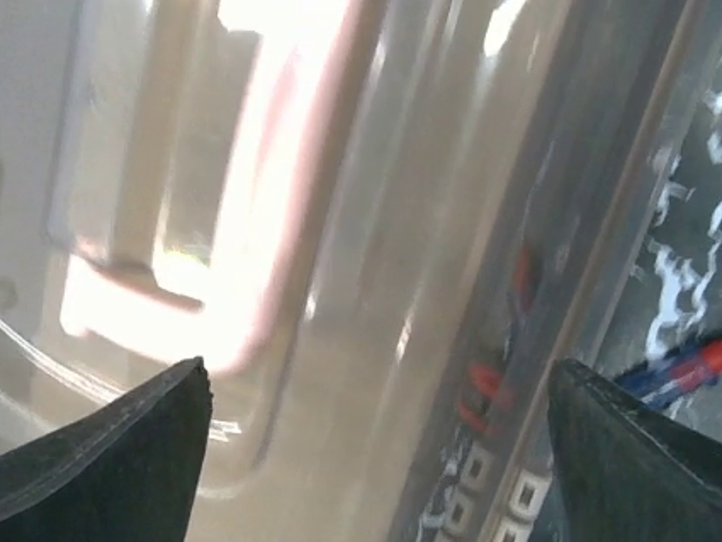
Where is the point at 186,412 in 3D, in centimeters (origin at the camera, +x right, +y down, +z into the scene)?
(-3.1, 2.5, 13.2)

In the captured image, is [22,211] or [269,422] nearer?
[269,422]

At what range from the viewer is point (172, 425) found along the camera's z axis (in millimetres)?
124

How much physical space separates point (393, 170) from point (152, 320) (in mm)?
71

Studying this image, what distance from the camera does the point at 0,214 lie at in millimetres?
200

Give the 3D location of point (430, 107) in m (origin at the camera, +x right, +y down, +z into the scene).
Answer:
(0.014, -0.033, 0.148)

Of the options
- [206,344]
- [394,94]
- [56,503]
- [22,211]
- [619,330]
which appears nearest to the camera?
[56,503]

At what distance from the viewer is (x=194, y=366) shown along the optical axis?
0.141 meters

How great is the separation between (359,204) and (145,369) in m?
0.072

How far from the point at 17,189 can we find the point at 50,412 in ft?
0.200

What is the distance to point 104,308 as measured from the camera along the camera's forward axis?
7.33 inches

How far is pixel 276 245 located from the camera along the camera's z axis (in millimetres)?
162

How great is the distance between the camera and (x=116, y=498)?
0.099 m

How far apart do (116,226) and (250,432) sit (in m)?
0.059

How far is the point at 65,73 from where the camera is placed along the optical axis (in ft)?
0.589

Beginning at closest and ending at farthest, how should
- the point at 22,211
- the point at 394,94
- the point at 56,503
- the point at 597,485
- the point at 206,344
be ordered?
the point at 56,503
the point at 597,485
the point at 394,94
the point at 206,344
the point at 22,211

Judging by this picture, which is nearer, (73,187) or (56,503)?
(56,503)

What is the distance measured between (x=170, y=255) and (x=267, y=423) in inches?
1.80

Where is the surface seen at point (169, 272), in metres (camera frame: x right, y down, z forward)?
(-0.046, 0.000, 0.177)

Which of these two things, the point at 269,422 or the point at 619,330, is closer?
the point at 269,422

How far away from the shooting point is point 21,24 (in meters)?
0.184

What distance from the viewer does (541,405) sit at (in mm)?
244

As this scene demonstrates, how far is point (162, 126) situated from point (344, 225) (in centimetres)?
4.9
